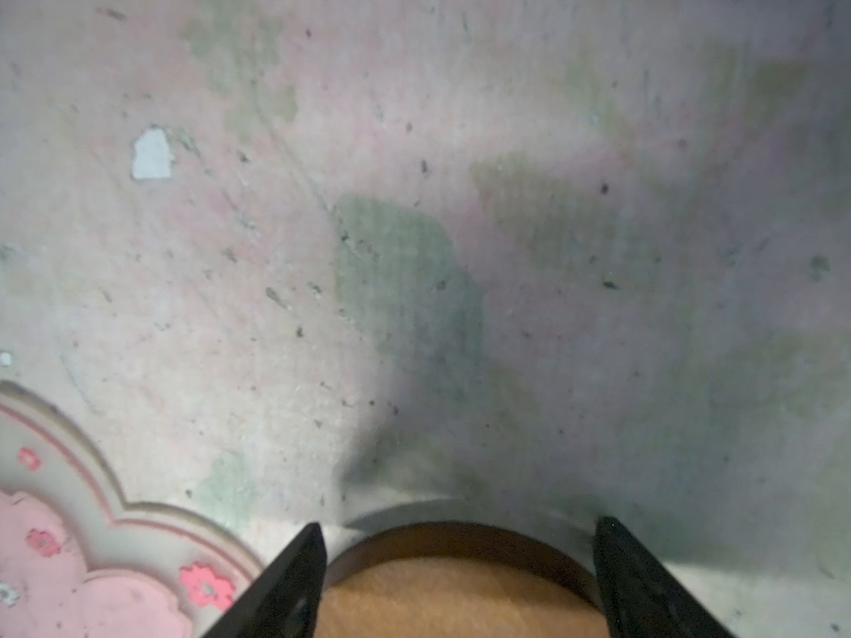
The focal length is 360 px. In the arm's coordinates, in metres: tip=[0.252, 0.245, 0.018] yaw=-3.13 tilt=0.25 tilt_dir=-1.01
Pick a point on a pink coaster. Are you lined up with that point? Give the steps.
Pink coaster: at (56, 561)
Where the gripper would land: (452, 536)
Gap right in the image: about -0.129 m
Gap up in the image: about -0.023 m
Image right, in the arm's axes = (cos(yaw), sin(yaw)) = (cos(-3.13), sin(-3.13)) = (-1.000, -0.012)
Image up, in the arm's axes = (-sin(yaw), cos(yaw)) = (0.012, -1.000)
Move = gap right * image right + gap up * image up = -0.129 * (-1.000, -0.012) + (-0.023) * (0.012, -1.000) = (0.129, 0.025) m
New position = tip + move = (0.252, 0.245) + (0.129, 0.025) = (0.381, 0.270) m
Distance to move = sqrt(0.129^2 + 0.025^2) = 0.131 m
Lined up (within 0.02 m)? 0.131 >= 0.02, so no
